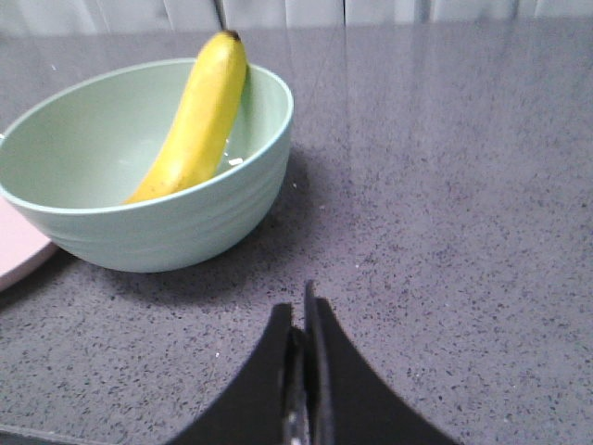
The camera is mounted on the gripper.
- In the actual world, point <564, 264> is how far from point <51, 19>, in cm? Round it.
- Roughly 84 centimeters
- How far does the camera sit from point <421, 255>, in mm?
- Roughly 320 millimeters
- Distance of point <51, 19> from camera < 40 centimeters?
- No
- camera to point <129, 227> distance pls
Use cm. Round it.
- Roughly 25 centimeters
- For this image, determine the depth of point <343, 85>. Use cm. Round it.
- Roughly 54 centimeters
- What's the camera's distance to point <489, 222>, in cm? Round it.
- Roughly 34 centimeters
